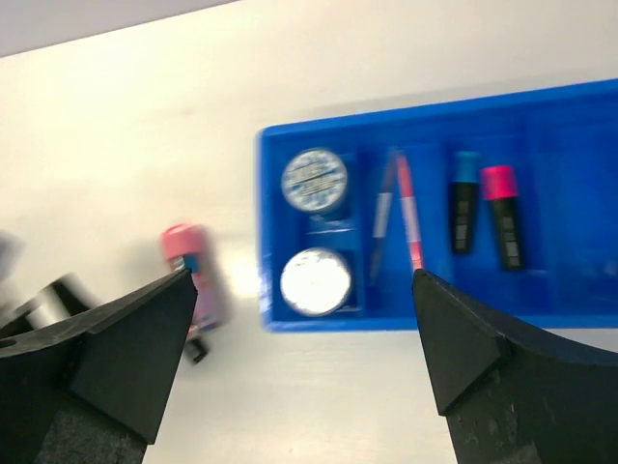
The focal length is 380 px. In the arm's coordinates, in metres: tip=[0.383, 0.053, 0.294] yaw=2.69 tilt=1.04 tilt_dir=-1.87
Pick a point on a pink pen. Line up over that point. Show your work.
Pink pen: pixel (407, 214)
Going straight down, the gripper lands at: (378, 283)
Gap right in the image ≈ 0.034 m
Gap up in the image ≈ 0.073 m
Image right, in the arm's axes = (cos(yaw), sin(yaw)) = (cos(2.69), sin(2.69)) = (-0.900, 0.436)
Image up, in the arm's axes = (-sin(yaw), cos(yaw)) = (-0.436, -0.900)
Move = gap right × image right + gap up × image up = 0.034 × (-0.900, 0.436) + 0.073 × (-0.436, -0.900) = (-0.062, -0.051) m
Goal = tip + move = (0.383, 0.053) + (-0.062, -0.051) = (0.321, 0.002) m
Distance to move = √((-0.062)² + (-0.051)²) = 0.080 m
Lined up to begin with (within 0.02 m)? 0.080 ≥ 0.02, so no
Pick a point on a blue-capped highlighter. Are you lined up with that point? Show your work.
Blue-capped highlighter: pixel (463, 203)
Going straight down, the gripper lands at: (378, 283)
Gap right in the image ≈ 0.089 m
Gap up in the image ≈ 0.081 m
Image right, in the arm's axes = (cos(yaw), sin(yaw)) = (cos(2.69), sin(2.69)) = (-0.900, 0.436)
Image up, in the arm's axes = (-sin(yaw), cos(yaw)) = (-0.436, -0.900)
Move = gap right × image right + gap up × image up = 0.089 × (-0.900, 0.436) + 0.081 × (-0.436, -0.900) = (-0.115, -0.034) m
Goal = tip + move = (0.383, 0.053) + (-0.115, -0.034) = (0.268, 0.019) m
Distance to move = √((-0.115)² + (-0.034)²) = 0.120 m
Lined up (within 0.02 m)? 0.120 ≥ 0.02, so no
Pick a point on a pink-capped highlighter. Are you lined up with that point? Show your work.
Pink-capped highlighter: pixel (502, 217)
Going straight down, the gripper lands at: (378, 283)
Gap right in the image ≈ 0.124 m
Gap up in the image ≈ 0.065 m
Image right, in the arm's axes = (cos(yaw), sin(yaw)) = (cos(2.69), sin(2.69)) = (-0.900, 0.436)
Image up, in the arm's axes = (-sin(yaw), cos(yaw)) = (-0.436, -0.900)
Move = gap right × image right + gap up × image up = 0.124 × (-0.900, 0.436) + 0.065 × (-0.436, -0.900) = (-0.140, -0.004) m
Goal = tip + move = (0.383, 0.053) + (-0.140, -0.004) = (0.243, 0.049) m
Distance to move = √((-0.140)² + (-0.004)²) = 0.140 m
Lined up (within 0.02 m)? 0.140 ≥ 0.02, so no
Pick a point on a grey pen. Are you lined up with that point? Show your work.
Grey pen: pixel (383, 217)
Going straight down, the gripper lands at: (378, 283)
Gap right in the image ≈ 0.008 m
Gap up in the image ≈ 0.071 m
Image right, in the arm's axes = (cos(yaw), sin(yaw)) = (cos(2.69), sin(2.69)) = (-0.900, 0.436)
Image up, in the arm's axes = (-sin(yaw), cos(yaw)) = (-0.436, -0.900)
Move = gap right × image right + gap up × image up = 0.008 × (-0.900, 0.436) + 0.071 × (-0.436, -0.900) = (-0.038, -0.060) m
Goal = tip + move = (0.383, 0.053) + (-0.038, -0.060) = (0.345, -0.007) m
Distance to move = √((-0.038)² + (-0.060)²) = 0.071 m
Lined up (within 0.02 m)? 0.071 ≥ 0.02, so no
